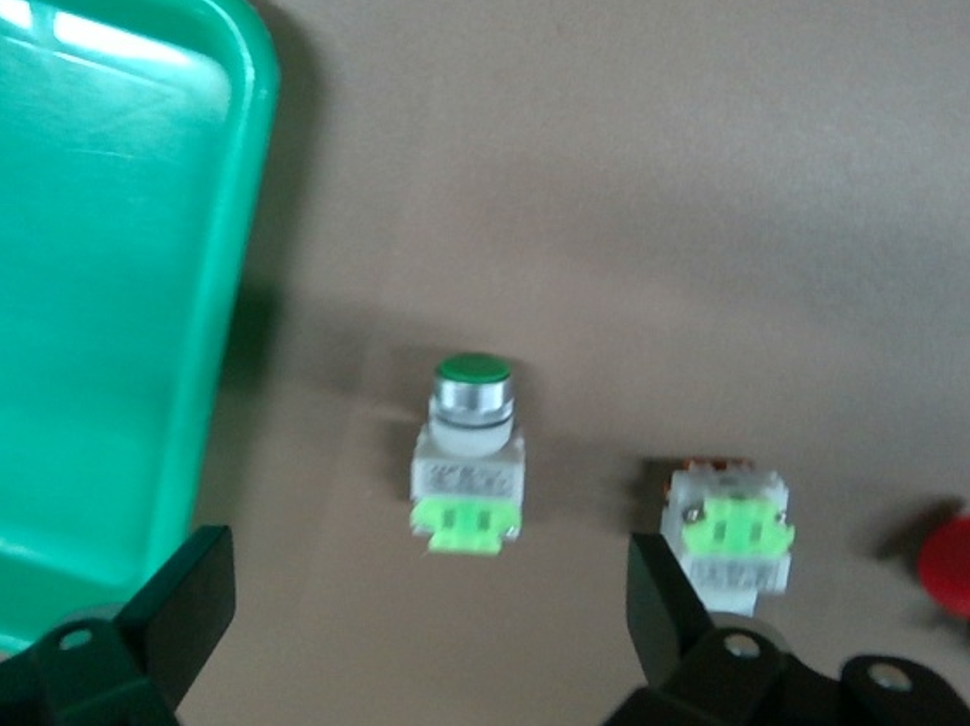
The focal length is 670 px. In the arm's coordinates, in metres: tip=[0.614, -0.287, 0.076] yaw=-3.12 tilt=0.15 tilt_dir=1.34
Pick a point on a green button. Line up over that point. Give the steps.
Green button: pixel (474, 452)
Going straight down, the gripper lands at: (449, 467)
Error right in the picture ~ 0.008 m
Error up in the picture ~ 0.005 m
Picture right, in the arm's axes = (cos(yaw), sin(yaw)) = (cos(-3.12), sin(-3.12)) = (-1.000, -0.022)
Picture up, in the arm's axes = (-sin(yaw), cos(yaw)) = (0.022, -1.000)
Move = error right * picture right + error up * picture up = 0.008 * (-1.000, -0.022) + 0.005 * (0.022, -1.000) = (-0.008, -0.005) m
New position = tip + move = (0.614, -0.287) + (-0.008, -0.005) = (0.606, -0.292) m
Length of the move = sqrt((-0.008)**2 + (-0.005)**2) = 0.009 m
Lined up before the move (within 0.02 m)? 0.009 < 0.02, so yes
